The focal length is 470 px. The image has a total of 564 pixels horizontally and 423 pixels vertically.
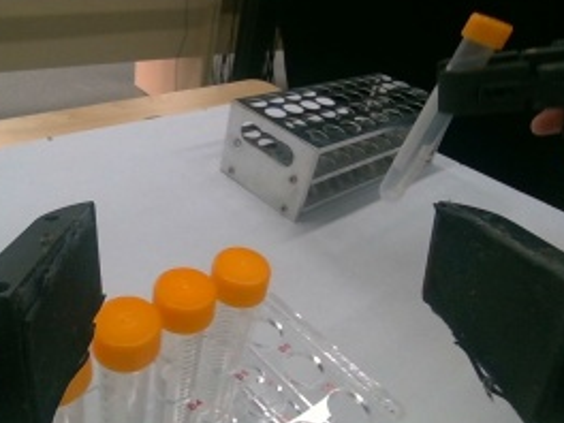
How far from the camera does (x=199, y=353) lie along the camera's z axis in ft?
0.521

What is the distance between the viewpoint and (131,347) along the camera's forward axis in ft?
0.408

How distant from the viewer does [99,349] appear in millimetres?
124

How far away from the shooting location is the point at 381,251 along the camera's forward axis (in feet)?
1.324

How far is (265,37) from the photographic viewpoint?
5.222 ft

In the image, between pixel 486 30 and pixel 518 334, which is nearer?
pixel 518 334

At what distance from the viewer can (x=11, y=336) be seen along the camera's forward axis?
60mm

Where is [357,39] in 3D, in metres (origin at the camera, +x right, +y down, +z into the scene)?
(0.207, -0.483, 1.360)

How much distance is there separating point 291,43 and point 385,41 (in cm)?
40.1

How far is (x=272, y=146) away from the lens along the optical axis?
42.1 cm

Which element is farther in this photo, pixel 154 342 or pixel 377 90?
pixel 377 90

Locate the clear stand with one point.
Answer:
[319,417]

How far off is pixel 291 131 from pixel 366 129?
74mm

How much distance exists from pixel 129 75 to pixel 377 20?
1625 millimetres

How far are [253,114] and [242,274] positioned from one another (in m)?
0.272

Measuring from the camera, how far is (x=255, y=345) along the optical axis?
0.200 m

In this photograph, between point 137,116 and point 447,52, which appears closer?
point 137,116

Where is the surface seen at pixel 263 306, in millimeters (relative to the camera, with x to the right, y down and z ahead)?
(-9, 45, 219)
